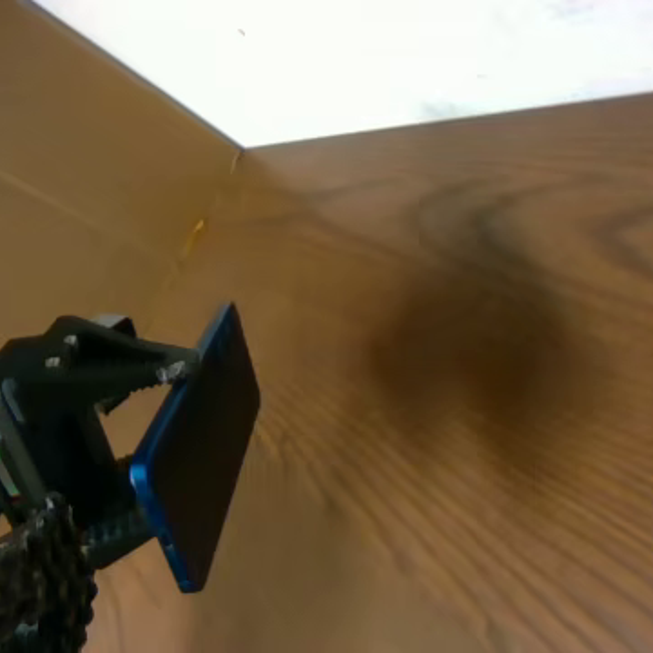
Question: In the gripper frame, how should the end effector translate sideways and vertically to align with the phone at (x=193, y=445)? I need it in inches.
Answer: Move the gripper 2.9 in left and 3.5 in down.

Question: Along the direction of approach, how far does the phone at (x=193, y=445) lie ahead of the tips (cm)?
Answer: The phone at (x=193, y=445): 14.8 cm.

